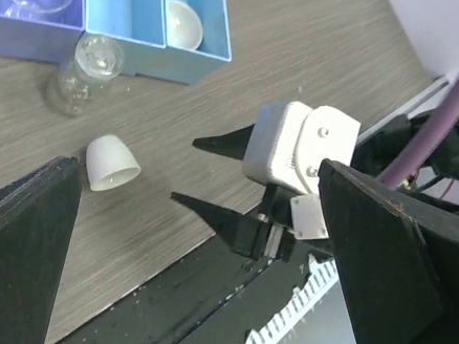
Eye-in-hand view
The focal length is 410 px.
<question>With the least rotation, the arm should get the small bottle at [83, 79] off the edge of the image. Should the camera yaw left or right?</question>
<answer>Right.</answer>
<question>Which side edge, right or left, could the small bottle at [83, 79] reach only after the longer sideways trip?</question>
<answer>Right.</answer>
